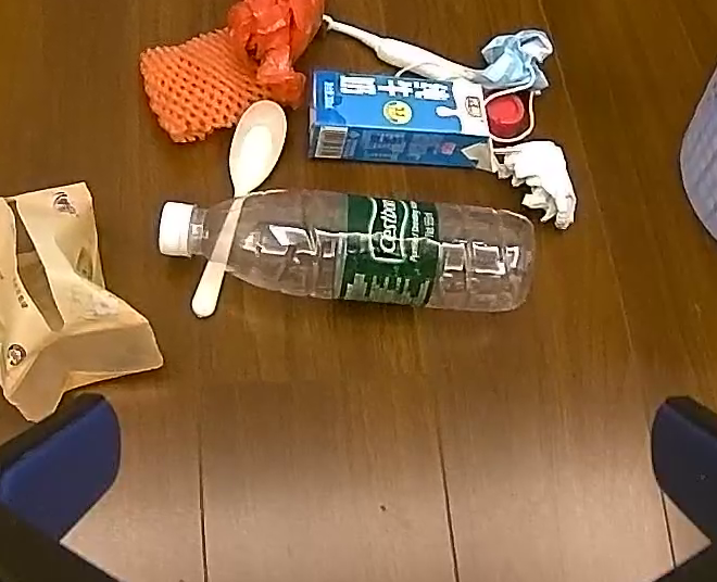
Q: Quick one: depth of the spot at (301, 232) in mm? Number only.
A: 486
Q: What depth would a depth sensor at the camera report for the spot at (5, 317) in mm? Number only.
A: 425
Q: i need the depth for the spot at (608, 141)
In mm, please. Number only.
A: 617
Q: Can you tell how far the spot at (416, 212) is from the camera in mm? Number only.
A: 494
